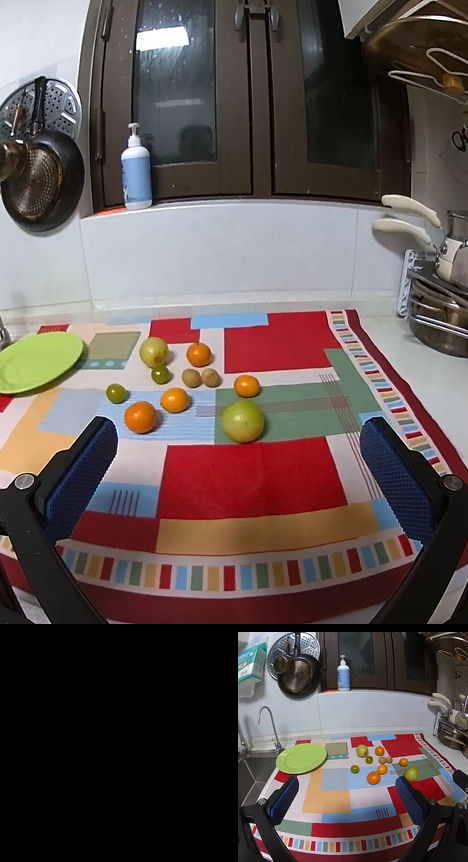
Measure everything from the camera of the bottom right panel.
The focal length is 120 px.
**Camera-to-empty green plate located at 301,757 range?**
Around 47.2 cm.

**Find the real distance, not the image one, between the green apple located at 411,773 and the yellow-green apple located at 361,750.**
Around 21.0 cm.

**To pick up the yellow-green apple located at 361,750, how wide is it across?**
Around 4.9 cm.

